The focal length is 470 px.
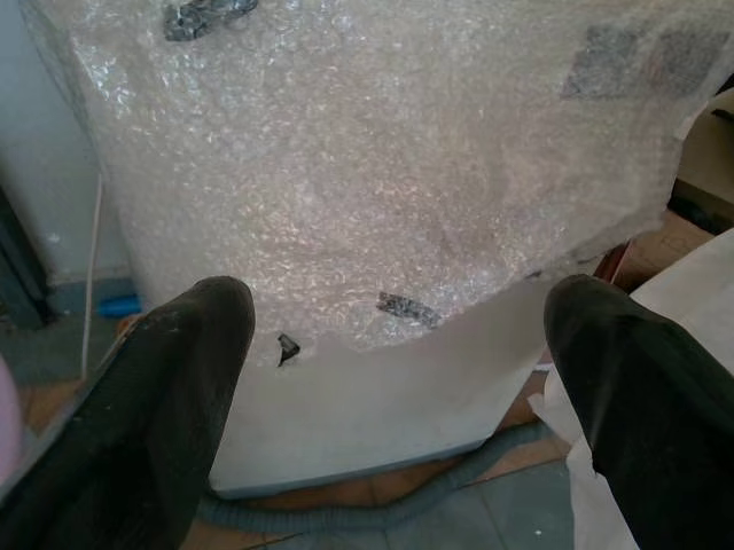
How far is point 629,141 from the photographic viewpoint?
15.17 inches

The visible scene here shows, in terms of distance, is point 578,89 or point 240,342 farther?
point 578,89

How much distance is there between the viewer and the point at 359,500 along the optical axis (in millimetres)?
840

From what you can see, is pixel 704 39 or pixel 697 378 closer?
pixel 697 378

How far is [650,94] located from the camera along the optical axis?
36.7cm

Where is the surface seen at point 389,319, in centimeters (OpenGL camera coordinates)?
(1.5, -3.7, -38.4)

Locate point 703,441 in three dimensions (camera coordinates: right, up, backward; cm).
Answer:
(4.2, -2.1, -5.9)

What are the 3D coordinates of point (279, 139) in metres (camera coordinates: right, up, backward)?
(-0.057, 0.085, -0.292)

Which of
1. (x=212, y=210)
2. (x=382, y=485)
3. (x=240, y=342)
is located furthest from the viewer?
(x=382, y=485)

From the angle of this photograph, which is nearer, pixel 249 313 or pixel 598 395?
pixel 598 395

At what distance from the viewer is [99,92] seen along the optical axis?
10.75 inches

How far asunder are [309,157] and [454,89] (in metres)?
0.10

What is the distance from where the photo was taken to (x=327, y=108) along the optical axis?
287 millimetres

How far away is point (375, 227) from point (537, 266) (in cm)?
16.8

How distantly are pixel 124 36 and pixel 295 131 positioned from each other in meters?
0.10

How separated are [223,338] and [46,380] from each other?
1.01 m

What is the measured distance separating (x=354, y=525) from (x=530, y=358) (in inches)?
17.39

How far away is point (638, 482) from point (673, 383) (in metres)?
0.02

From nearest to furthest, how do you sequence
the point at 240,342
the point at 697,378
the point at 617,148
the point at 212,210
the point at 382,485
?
1. the point at 697,378
2. the point at 240,342
3. the point at 212,210
4. the point at 617,148
5. the point at 382,485

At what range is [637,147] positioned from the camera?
0.39 meters

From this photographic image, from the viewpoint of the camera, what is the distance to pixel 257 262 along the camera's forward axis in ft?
1.10

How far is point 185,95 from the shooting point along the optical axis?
273 mm

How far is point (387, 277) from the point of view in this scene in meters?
0.36
